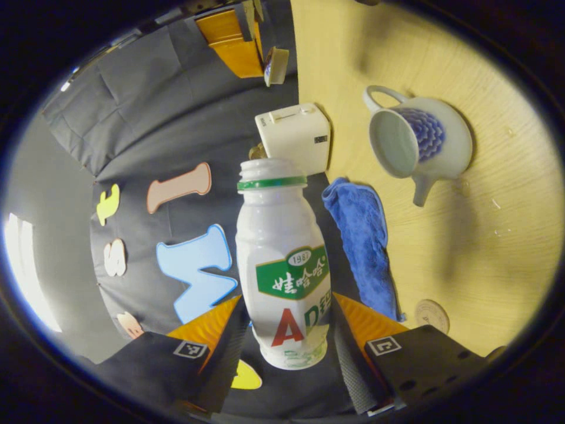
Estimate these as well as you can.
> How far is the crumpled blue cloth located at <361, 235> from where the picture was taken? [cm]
38.5 cm
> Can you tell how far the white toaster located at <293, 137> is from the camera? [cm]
38.7 cm
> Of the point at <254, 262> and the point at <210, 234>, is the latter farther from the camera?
yes
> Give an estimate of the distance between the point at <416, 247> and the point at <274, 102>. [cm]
79.5 cm
